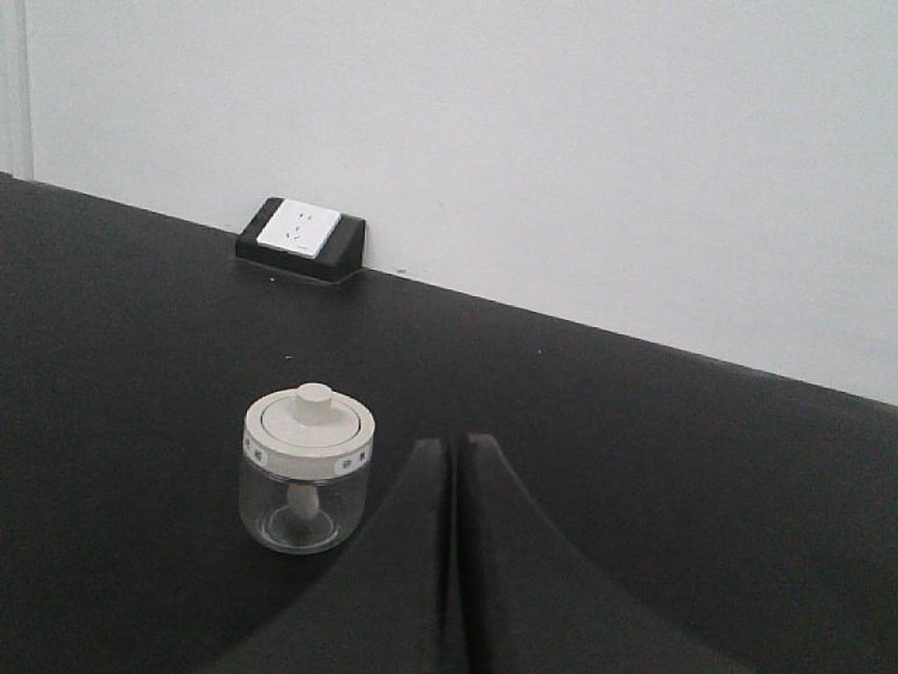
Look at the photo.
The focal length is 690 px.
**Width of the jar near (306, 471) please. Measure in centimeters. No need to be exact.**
Around 8 cm across.

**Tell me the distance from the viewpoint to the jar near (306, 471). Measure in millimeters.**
Roughly 407 mm.

